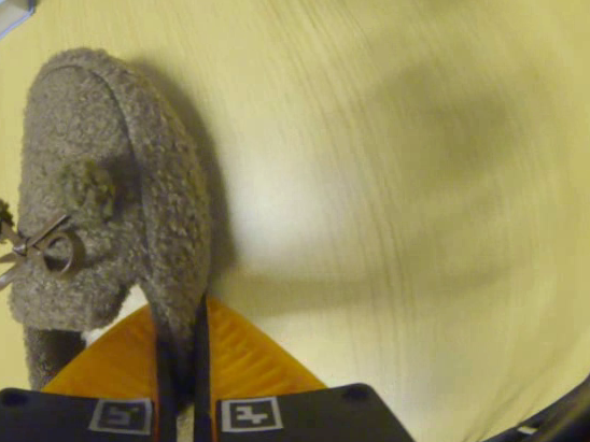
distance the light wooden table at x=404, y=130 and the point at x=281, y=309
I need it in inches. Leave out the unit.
4.6

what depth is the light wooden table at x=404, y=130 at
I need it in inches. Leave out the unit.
6.4

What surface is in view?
A light wood-grain tabletop

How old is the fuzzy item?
I can't tell the fuzzy item's age from the photo.

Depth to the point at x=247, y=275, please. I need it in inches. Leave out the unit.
6.9

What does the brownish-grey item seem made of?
Fuzzy, fleece-like fabric

